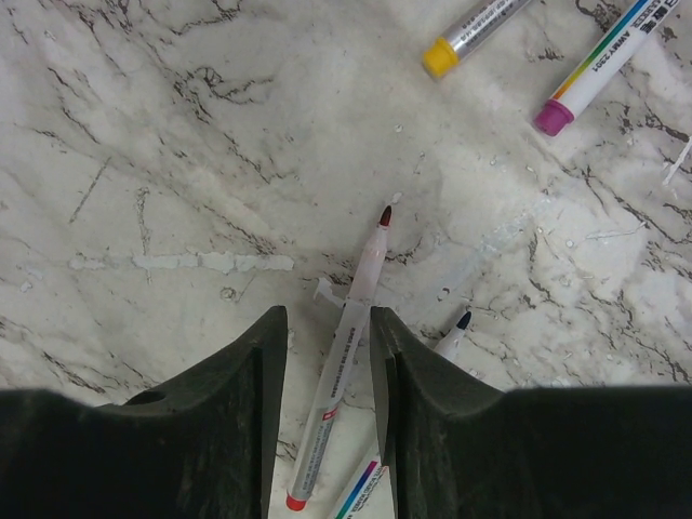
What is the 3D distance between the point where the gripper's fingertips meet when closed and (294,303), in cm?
2.2

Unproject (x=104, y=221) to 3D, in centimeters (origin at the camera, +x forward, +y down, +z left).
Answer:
(16.2, -1.6, 9.4)

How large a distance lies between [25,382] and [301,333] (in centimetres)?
12.6

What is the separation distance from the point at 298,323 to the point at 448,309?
5.8 cm

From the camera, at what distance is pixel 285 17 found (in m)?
0.140

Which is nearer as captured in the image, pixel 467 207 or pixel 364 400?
pixel 467 207

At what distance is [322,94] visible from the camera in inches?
5.71

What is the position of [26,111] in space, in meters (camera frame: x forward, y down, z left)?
(0.154, -0.055, 0.118)

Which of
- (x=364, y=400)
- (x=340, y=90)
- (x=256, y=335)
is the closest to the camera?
(x=256, y=335)

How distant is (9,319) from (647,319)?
254mm

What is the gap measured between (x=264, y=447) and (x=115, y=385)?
11.3cm

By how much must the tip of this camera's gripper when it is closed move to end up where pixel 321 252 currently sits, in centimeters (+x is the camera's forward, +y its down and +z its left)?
(1.0, -2.2, 0.3)

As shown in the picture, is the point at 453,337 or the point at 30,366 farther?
the point at 30,366

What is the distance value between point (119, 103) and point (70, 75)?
19mm

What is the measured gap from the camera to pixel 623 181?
0.477ft

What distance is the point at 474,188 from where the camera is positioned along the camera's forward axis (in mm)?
150

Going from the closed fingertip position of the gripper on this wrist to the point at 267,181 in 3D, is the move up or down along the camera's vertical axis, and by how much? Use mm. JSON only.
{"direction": "up", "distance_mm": 47}

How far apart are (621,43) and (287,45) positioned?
10.4cm

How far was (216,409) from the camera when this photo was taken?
0.218 feet

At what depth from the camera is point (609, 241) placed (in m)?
0.151

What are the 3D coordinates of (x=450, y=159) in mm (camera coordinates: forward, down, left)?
(148, -35, -35)

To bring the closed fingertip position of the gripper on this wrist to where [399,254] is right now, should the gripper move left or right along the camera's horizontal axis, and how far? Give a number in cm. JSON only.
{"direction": "right", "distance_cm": 2.6}

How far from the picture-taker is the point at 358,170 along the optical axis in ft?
0.495

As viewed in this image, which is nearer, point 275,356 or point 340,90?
point 275,356

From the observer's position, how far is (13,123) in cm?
15.5

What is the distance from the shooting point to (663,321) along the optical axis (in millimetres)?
157

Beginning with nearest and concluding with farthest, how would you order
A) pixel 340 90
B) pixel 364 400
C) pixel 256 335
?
pixel 256 335 < pixel 340 90 < pixel 364 400
